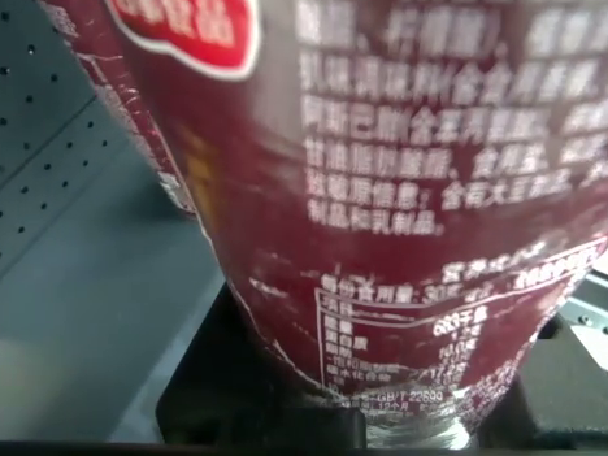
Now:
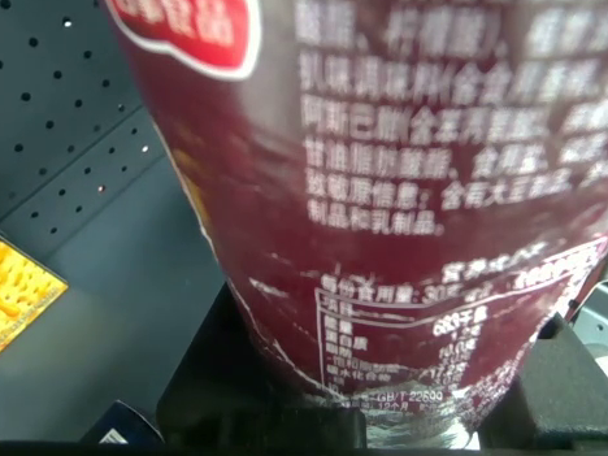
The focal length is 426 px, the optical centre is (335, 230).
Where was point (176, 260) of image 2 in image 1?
[110, 293]
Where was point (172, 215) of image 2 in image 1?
[102, 246]
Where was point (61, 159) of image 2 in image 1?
out of view
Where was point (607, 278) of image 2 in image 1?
hidden
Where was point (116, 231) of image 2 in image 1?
[42, 272]
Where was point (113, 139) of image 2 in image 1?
[26, 176]
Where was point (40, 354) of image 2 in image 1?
out of view
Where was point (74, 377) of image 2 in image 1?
[10, 433]
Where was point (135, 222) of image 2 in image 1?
[63, 260]
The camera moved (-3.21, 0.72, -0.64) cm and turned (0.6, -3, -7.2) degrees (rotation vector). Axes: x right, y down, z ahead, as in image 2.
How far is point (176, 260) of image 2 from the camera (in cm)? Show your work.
Match in image 1: (110, 293)
Lens distortion: small
Corrected for the turn = (110, 293) rotated by (-0.6, 3, 7.2) degrees = (131, 269)
Disparity in x = 131 − 176 = -45 px
Pixels from centre = 131 − 335 = -204 px
Depth = (focal length × move right − pixels from centre × move ahead) ÷ disparity = (426 × (-3.21) − (-204) × (-0.64)) ÷ (-45) = (-1367.46 − 130.56) ÷ (-45) = -1498.02 ÷ (-45) = 33.3 cm
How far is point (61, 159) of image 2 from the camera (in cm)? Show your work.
Match in image 1: out of view, so can't triangulate
Estimated depth ≈ 29.7 cm
